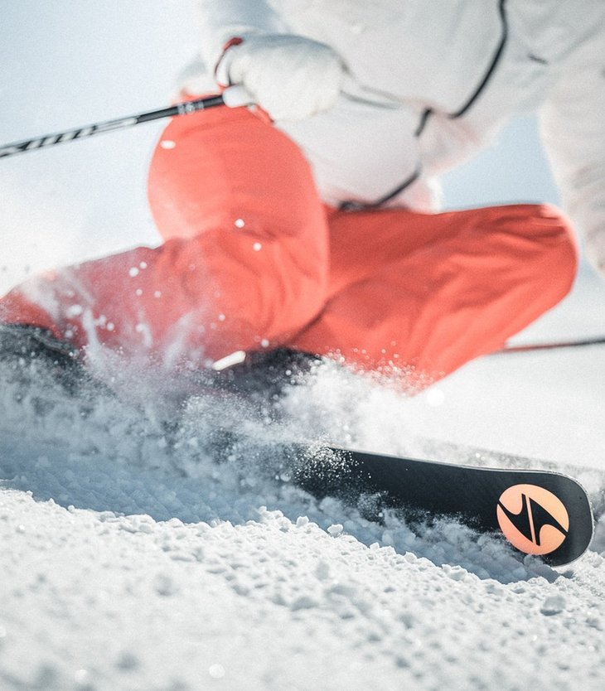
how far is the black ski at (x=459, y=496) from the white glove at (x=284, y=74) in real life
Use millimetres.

about 702 millimetres

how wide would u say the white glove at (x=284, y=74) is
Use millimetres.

about 138 millimetres

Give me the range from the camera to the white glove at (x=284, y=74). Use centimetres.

about 107.5 centimetres

